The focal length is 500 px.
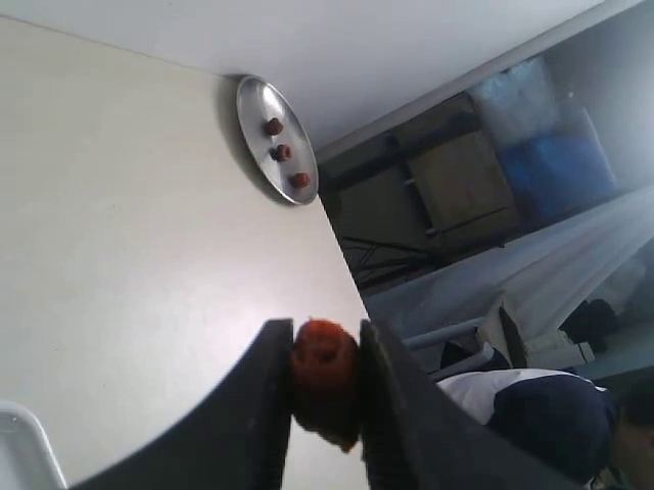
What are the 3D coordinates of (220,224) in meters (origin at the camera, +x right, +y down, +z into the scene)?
(-0.119, 0.003, 0.571)

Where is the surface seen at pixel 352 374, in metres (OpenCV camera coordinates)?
(0.006, 0.032, 0.105)

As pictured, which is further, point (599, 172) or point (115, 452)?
point (599, 172)

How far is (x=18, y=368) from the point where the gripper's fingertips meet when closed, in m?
0.29

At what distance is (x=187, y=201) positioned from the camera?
1.760ft

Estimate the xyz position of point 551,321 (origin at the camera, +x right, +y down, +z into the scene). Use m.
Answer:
(0.949, 0.417, 2.125)

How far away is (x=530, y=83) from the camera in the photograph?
347.4 centimetres

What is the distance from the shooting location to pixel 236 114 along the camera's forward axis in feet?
2.31

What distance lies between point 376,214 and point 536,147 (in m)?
1.18

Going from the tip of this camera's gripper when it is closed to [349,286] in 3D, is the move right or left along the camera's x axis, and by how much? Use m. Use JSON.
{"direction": "right", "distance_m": 0.039}

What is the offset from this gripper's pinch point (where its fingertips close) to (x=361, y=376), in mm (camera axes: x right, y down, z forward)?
(6, 2, -10)

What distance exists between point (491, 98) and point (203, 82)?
10.689ft

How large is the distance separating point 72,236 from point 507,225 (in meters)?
3.41

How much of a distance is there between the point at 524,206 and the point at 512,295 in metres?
1.48

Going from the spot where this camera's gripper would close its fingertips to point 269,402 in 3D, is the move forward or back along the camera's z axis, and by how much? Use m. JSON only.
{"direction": "back", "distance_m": 0.035}

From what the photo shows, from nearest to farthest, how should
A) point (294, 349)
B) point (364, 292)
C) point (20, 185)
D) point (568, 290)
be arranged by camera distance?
point (294, 349) < point (20, 185) < point (568, 290) < point (364, 292)

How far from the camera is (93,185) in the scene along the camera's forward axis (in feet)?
1.43

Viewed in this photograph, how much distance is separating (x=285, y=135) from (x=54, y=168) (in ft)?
1.45

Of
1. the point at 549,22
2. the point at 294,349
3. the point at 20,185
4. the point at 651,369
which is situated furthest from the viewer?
the point at 651,369

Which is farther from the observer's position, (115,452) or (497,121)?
(497,121)

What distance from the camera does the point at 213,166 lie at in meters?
0.60

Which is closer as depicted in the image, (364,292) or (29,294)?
(29,294)

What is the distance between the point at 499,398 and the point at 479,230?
2.59 meters

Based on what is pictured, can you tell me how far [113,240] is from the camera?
43.1 cm

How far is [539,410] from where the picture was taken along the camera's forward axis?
1.01 meters

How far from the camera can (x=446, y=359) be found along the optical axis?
1476mm

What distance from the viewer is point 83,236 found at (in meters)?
0.41
